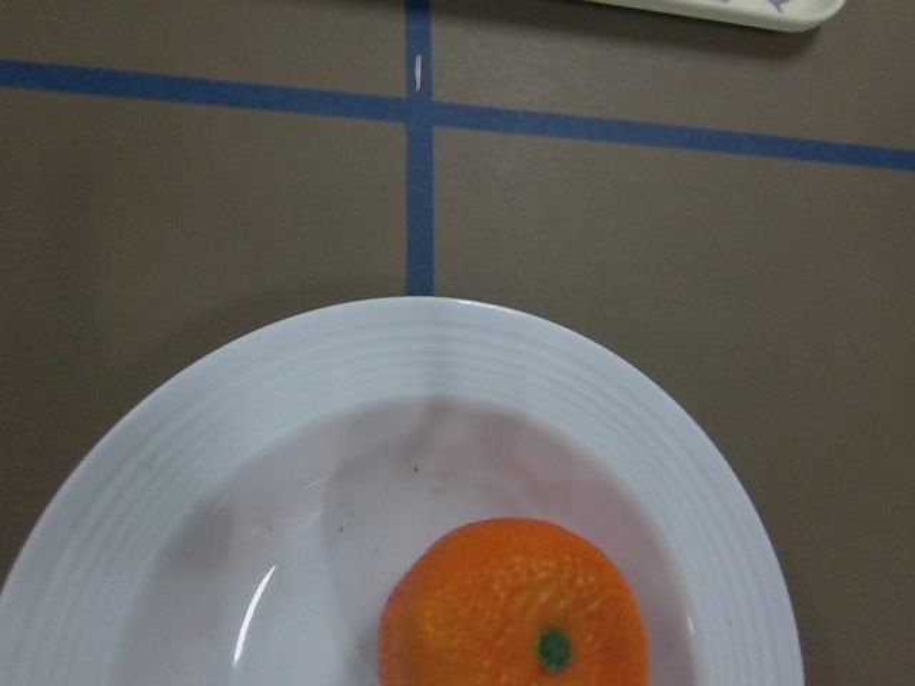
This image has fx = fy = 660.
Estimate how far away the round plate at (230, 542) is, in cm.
19.9
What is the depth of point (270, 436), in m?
0.20
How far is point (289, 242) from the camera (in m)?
0.25
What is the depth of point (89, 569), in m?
0.18
